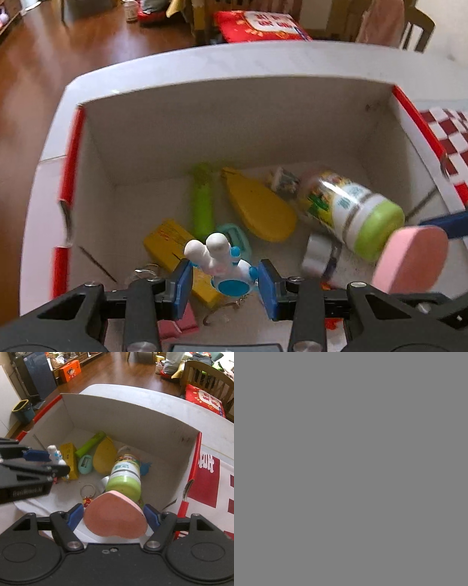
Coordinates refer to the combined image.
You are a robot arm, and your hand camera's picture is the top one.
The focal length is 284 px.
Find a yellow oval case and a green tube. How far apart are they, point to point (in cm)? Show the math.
Yellow oval case: at (259, 206), depth ≈ 23.7 cm
Green tube: at (202, 203), depth ≈ 24.0 cm
Gap in the image plane ≈ 4.8 cm
Depth gap = 24.0 − 23.7 = 0.3 cm
Total distance = √(gap in the image plane² + depth gap²) = √(4.8² + 0.3²) = 4.8 cm
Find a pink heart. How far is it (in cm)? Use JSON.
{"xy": [413, 259], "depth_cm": 13.7}
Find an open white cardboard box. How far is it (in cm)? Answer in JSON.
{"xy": [236, 112], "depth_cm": 22.5}
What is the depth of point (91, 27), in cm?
207.2
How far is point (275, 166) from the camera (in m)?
0.29
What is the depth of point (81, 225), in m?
0.16
